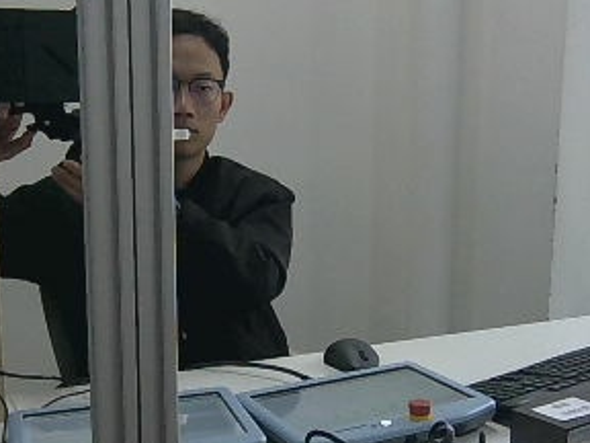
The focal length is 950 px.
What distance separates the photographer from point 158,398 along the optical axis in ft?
2.33

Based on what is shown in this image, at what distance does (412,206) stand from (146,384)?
221.4cm

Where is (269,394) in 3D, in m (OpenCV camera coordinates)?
(-0.035, 0.238, 1.299)

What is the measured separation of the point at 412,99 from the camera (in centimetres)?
282.5

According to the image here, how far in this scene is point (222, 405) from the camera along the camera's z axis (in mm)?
1242

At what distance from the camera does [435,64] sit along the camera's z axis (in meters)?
2.72

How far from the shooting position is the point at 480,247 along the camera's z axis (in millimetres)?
2684

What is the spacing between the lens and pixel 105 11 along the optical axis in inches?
25.90

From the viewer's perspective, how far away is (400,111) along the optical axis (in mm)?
2880

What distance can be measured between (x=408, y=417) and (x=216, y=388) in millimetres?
270

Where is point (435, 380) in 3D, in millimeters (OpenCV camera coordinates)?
(199, 225, 1346)

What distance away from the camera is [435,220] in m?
2.80

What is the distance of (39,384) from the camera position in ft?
4.54

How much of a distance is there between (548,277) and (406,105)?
68.4 centimetres

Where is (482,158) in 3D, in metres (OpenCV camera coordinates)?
(0.517, -0.171, 2.658)
